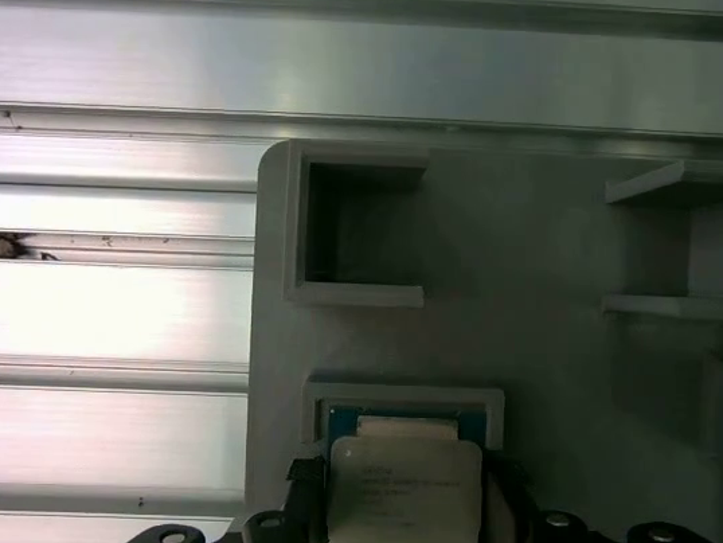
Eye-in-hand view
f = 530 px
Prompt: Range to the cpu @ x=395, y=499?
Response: 144 mm

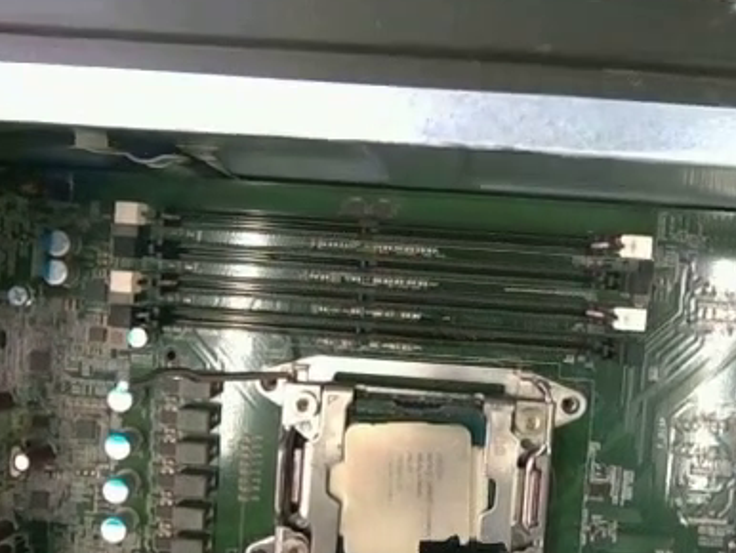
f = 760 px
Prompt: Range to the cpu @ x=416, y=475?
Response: 231 mm

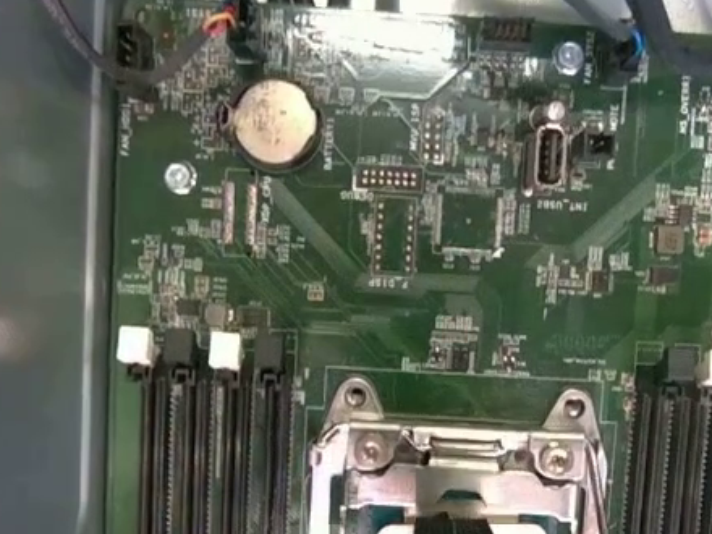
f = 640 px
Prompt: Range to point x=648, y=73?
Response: 160 mm

